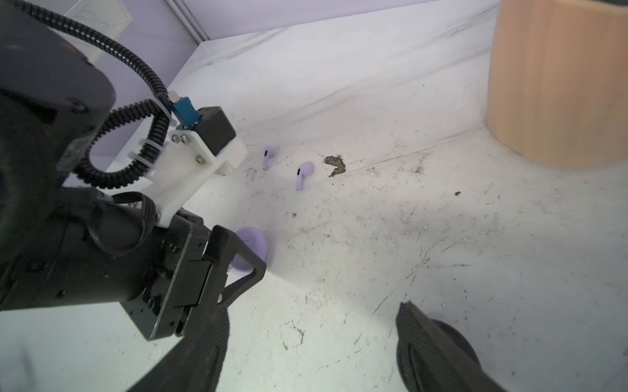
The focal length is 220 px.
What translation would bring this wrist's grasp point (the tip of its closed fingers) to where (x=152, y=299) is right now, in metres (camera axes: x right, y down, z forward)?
(-0.097, 0.013, 0.042)

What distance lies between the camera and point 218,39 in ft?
1.866

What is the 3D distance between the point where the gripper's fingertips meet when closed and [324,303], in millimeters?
116

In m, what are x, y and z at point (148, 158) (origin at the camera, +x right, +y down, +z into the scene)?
(-0.106, -0.019, 0.146)

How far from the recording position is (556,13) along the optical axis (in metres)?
0.104

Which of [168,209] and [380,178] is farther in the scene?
[380,178]

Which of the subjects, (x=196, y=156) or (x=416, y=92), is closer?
(x=196, y=156)

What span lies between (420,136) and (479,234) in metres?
0.106

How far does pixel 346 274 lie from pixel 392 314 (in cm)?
4.7

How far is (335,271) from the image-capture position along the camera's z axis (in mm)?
207

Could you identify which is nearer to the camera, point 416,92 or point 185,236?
point 185,236

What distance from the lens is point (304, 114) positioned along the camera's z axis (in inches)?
12.58

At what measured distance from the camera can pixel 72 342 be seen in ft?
0.977

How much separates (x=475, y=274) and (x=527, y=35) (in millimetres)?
149

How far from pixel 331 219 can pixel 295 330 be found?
10.2 cm

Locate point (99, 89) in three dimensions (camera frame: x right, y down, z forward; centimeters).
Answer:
(-8.2, -3.7, 8.6)

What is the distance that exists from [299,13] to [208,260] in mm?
488

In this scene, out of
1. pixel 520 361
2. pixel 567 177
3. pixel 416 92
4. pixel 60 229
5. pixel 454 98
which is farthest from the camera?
pixel 416 92

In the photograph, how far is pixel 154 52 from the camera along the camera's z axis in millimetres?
552

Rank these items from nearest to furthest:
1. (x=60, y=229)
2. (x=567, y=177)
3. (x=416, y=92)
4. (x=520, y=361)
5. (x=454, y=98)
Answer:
(x=60, y=229)
(x=520, y=361)
(x=567, y=177)
(x=454, y=98)
(x=416, y=92)

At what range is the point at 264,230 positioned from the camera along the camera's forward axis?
0.258 meters

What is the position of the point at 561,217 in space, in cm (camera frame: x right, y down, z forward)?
(18.7, 2.0, 16.3)

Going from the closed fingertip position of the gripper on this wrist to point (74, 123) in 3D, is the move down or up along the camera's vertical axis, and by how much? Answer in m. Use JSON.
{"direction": "up", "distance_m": 0.071}

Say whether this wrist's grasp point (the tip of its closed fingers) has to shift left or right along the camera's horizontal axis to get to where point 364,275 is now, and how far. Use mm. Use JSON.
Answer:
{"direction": "right", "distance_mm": 50}

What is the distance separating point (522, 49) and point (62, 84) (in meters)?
0.220

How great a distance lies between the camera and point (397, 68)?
0.947ft

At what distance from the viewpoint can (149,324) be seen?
0.430ft
